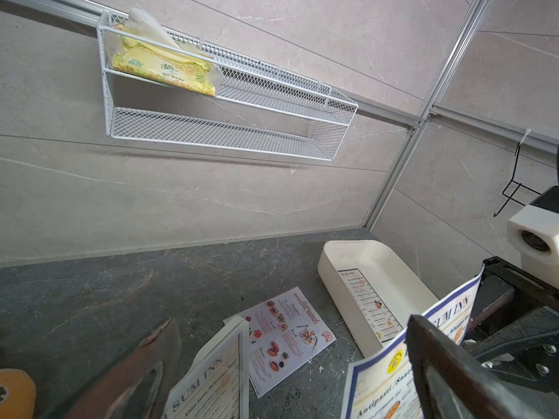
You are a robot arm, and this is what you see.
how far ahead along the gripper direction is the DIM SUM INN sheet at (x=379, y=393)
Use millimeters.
14 mm
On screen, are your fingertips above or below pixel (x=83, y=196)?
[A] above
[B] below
[B] below
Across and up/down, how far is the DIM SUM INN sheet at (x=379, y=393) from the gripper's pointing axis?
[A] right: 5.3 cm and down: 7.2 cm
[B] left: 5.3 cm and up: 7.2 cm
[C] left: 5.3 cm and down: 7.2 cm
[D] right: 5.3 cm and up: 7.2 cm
[A] right: 5.3 cm and down: 7.2 cm
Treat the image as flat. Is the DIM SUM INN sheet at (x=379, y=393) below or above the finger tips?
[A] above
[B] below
[B] below
